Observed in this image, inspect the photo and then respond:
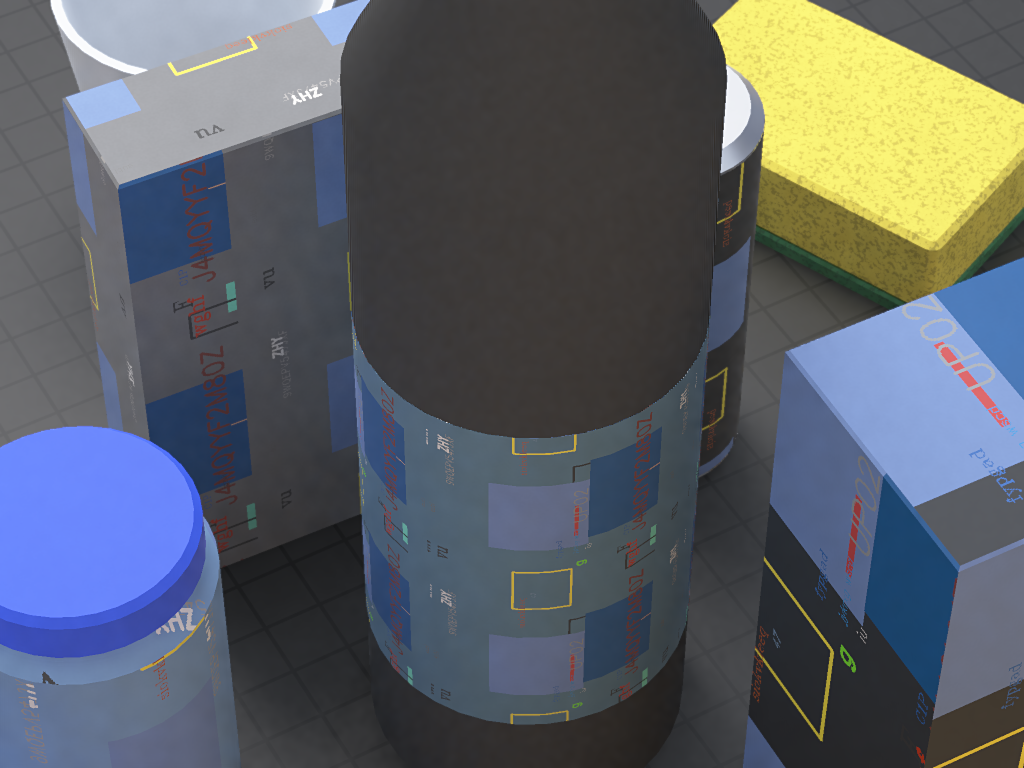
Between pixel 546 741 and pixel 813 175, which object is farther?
pixel 813 175

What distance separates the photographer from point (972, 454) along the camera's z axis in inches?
27.27

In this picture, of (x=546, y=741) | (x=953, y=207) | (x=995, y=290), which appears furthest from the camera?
(x=953, y=207)

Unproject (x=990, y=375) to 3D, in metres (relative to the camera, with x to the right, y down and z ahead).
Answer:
(0.109, -0.002, 0.708)

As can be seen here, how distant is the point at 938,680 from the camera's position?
0.70 meters

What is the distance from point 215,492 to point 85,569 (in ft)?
0.47

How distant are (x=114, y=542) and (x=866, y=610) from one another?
179 mm

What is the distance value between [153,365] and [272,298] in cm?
3.6

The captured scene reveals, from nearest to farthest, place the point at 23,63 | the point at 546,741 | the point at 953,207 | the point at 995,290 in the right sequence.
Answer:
the point at 995,290
the point at 546,741
the point at 953,207
the point at 23,63

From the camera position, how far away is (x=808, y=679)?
2.532 feet

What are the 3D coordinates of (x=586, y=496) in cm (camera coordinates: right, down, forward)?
(1.8, 2.7, 75.5)

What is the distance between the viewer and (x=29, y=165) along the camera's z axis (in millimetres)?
1019

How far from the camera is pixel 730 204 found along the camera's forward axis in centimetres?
84.4

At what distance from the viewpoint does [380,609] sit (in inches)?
32.42

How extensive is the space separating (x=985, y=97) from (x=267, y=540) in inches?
10.75

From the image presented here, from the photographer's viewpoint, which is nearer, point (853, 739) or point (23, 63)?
point (853, 739)

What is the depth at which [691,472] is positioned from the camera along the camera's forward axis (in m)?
0.79

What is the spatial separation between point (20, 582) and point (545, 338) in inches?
5.46

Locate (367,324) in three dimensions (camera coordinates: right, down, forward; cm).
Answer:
(-3.4, -1.4, 74.2)

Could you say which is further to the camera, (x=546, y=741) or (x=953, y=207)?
(x=953, y=207)

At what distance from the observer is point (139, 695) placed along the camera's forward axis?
751 mm

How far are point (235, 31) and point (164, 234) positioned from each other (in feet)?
0.70

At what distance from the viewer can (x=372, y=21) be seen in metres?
0.70
